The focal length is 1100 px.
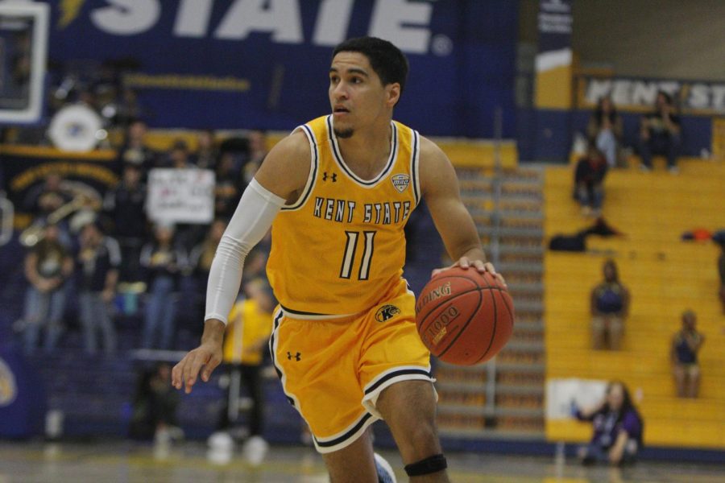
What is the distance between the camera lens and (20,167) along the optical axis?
19234mm

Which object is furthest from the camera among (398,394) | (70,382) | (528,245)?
(528,245)

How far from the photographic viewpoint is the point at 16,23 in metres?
12.1

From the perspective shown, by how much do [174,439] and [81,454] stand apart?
1.86 meters

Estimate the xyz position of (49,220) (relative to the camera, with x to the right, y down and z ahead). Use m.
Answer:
(-4.80, -0.32, 16.86)

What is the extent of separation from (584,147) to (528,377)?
584 cm

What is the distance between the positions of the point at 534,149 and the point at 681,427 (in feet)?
23.0

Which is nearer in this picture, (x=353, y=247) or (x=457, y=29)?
(x=353, y=247)

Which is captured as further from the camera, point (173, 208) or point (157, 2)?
point (157, 2)

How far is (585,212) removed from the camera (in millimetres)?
18359

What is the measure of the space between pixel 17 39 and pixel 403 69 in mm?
8320

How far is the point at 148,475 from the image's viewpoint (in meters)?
9.79

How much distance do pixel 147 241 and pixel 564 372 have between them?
21.1 feet

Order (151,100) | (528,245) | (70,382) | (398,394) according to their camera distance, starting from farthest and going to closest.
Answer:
(151,100) > (528,245) > (70,382) > (398,394)

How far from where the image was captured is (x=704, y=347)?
15.9 metres

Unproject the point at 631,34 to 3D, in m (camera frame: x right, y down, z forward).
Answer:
(5.84, -4.51, 23.86)

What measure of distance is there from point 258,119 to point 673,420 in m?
10.2

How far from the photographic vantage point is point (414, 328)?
4.92 m

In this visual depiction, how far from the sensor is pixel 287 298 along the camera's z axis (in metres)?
5.01

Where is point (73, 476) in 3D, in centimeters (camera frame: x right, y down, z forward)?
(-252, 205, 959)

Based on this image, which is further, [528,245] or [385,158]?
[528,245]

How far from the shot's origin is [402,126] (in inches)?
197

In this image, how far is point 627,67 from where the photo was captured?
79.0ft
